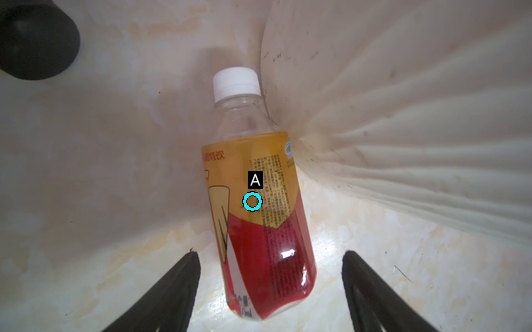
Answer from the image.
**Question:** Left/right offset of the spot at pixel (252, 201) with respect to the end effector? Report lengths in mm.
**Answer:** 8 mm left.

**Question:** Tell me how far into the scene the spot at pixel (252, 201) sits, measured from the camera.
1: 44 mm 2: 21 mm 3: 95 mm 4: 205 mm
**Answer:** 3

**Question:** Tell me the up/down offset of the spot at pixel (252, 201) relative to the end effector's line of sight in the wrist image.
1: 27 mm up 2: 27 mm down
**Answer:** 1

